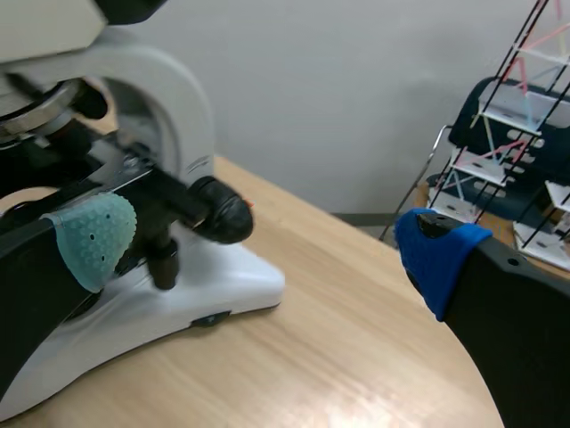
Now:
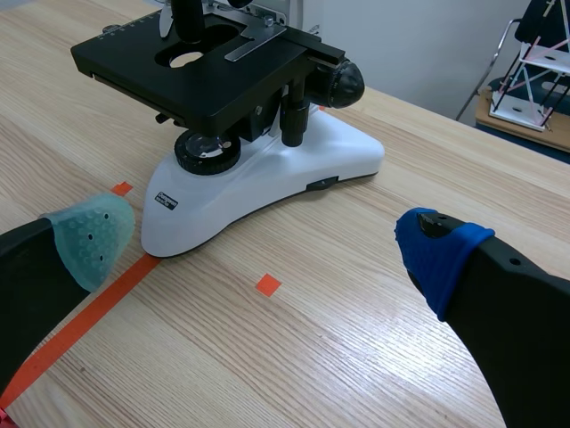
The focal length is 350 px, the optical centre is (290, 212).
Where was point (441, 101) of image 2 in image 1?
[385, 188]
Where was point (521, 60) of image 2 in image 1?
[451, 165]
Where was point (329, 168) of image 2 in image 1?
[217, 304]
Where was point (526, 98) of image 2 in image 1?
[458, 198]
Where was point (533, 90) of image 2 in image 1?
[465, 190]
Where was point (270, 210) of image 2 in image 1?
[144, 351]
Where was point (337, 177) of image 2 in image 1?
[228, 312]
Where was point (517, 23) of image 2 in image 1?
[449, 129]
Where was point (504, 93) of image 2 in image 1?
[439, 190]
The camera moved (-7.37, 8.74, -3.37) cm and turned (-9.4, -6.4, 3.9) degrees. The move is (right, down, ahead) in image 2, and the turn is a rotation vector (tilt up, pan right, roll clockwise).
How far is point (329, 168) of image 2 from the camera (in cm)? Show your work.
Same point in image 1: (217, 304)
Lens distortion: small
Corrected for the turn = (217, 304) rotated by (9.4, 6.4, -3.9) degrees = (263, 247)
Shift in y = 247 - 168 = 79 px
Pixels from centre = 247 - 212 = 35 px
Depth = (focal length * move down - pixels from centre * move ahead) / shift = (350 * 8.74 - 35 * (-3.37)) / 79 = (3059 - (-117.95)) / 79 = 3176.95 / 79 = 40.2 cm
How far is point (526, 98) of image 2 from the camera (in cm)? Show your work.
Same point in image 1: (458, 198)
Lens distortion: small
Corrected for the turn = (458, 198) rotated by (9.4, 6.4, -3.9) degrees = (510, 123)
Shift in y = 123 - 98 = 25 px
Pixels from centre = 123 - 212 = -89 px
Depth = (focal length * move down - pixels from centre * move ahead) / shift = (350 * 8.74 - (-89) * (-3.37)) / 25 = (3059 - 299.93) / 25 = 2759.07 / 25 = 110.4 cm
